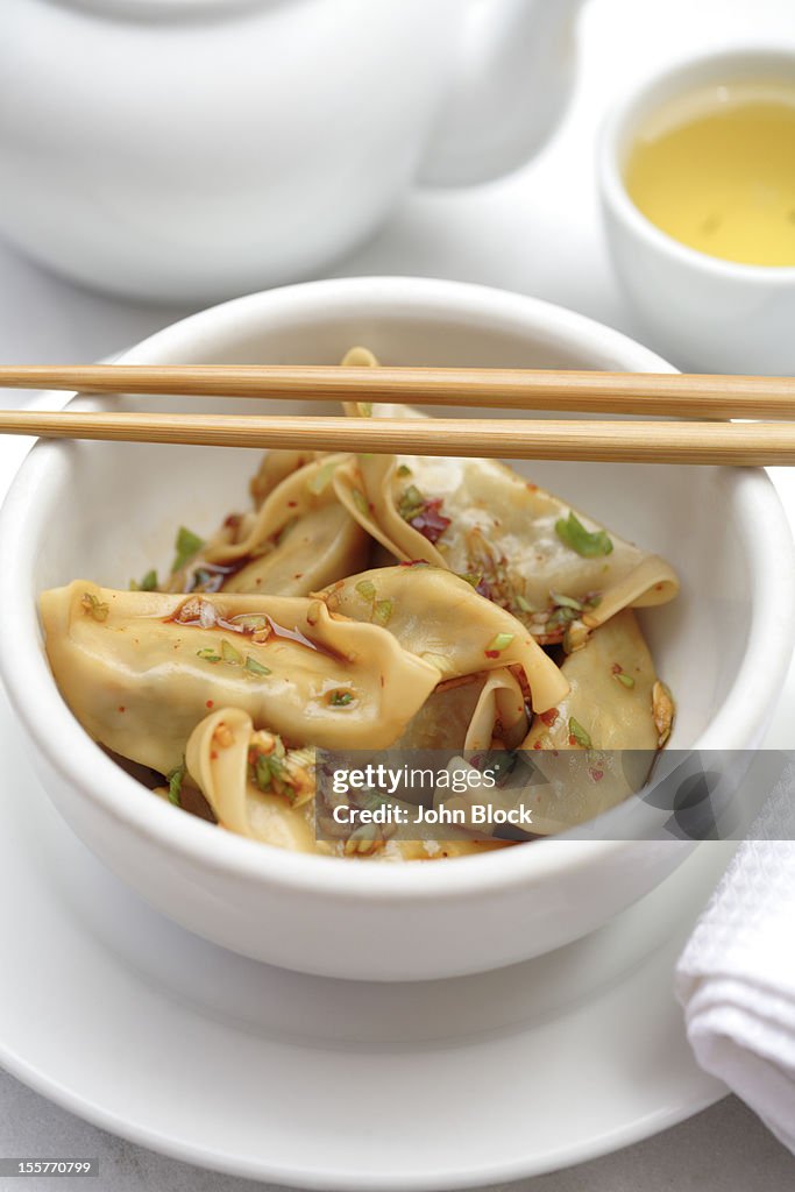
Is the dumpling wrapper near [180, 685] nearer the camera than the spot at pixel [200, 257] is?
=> Yep
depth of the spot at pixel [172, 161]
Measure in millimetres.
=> About 471 millimetres
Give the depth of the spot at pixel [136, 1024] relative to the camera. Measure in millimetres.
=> About 366 millimetres
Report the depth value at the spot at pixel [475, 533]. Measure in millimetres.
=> About 419 millimetres
